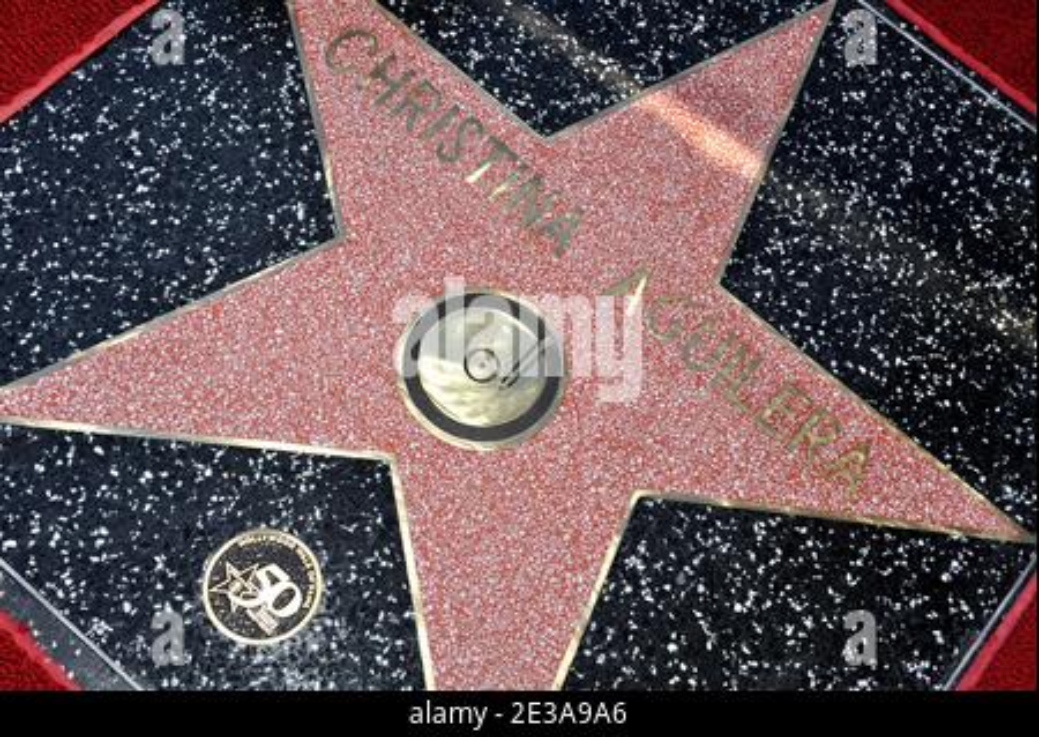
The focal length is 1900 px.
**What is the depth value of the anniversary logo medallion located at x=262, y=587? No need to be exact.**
168 centimetres

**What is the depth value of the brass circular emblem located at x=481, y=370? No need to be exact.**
173 centimetres

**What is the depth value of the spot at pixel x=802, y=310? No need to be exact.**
181 centimetres

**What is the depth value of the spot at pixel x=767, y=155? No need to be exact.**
185 centimetres

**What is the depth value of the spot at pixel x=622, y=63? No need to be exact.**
187 centimetres

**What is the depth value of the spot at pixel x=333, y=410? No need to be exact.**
172 centimetres

